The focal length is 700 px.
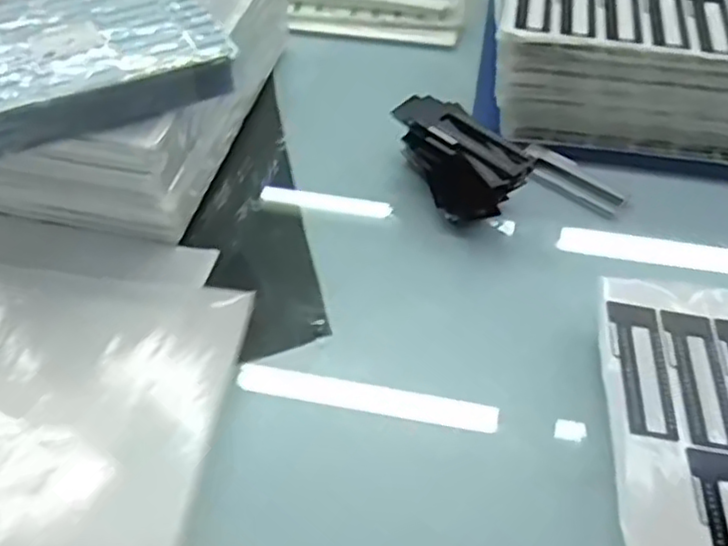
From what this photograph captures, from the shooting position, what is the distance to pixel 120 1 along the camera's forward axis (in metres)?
0.448

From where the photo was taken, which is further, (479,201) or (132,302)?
(479,201)

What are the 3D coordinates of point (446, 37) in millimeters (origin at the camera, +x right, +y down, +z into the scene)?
(76, -218, 650)

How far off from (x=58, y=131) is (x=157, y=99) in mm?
59

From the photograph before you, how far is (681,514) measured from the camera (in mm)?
345

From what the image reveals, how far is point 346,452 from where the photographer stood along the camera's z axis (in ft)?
1.295

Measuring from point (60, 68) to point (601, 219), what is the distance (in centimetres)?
36.7

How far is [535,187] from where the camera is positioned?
0.521m

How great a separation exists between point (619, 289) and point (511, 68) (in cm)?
18.9

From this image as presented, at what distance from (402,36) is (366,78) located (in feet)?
0.165

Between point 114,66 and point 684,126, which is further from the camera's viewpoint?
point 684,126

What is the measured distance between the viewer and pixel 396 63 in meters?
0.653

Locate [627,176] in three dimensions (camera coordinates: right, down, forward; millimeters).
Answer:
(194, -71, 520)

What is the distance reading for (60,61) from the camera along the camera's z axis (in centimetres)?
40.5

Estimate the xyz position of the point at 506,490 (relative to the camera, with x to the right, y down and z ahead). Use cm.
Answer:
(7.6, 11.6, 37.9)

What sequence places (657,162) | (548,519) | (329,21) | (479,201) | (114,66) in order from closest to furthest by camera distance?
(548,519), (114,66), (479,201), (657,162), (329,21)

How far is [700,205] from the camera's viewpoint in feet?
1.727

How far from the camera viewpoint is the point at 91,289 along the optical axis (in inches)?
17.26

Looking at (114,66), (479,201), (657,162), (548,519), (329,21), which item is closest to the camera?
(548,519)

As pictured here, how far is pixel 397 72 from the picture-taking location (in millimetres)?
654

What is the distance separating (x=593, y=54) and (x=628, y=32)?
37 millimetres

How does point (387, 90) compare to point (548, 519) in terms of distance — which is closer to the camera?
point (548, 519)

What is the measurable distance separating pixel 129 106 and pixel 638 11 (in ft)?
1.234
